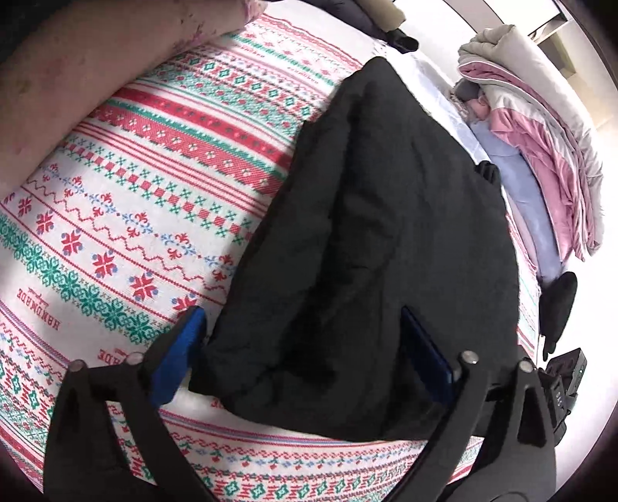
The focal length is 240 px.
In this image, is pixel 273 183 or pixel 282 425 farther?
pixel 273 183

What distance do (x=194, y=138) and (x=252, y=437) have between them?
8.58 inches

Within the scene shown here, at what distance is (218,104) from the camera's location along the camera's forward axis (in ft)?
0.559

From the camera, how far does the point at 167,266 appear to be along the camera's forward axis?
0.430 ft

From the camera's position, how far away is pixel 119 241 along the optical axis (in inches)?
4.68

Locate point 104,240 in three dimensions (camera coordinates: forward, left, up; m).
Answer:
(0.114, 0.127, 0.004)

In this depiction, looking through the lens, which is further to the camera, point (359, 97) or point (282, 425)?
point (359, 97)

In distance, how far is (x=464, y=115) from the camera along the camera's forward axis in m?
0.462

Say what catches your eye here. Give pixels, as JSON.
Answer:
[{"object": "large black garment", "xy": [379, 231]}, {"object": "lilac sheet", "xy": [530, 216]}]

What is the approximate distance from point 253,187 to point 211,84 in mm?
118

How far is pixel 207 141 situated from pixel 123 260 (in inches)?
4.19

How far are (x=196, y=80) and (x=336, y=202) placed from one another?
17.5 cm

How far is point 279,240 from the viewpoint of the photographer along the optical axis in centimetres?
13.8

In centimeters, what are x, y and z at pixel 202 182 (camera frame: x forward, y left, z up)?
(15.2, 6.9, 4.5)

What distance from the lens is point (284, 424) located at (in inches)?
4.38

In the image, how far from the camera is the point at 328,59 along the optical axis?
0.275 m

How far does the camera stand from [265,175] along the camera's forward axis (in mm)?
175
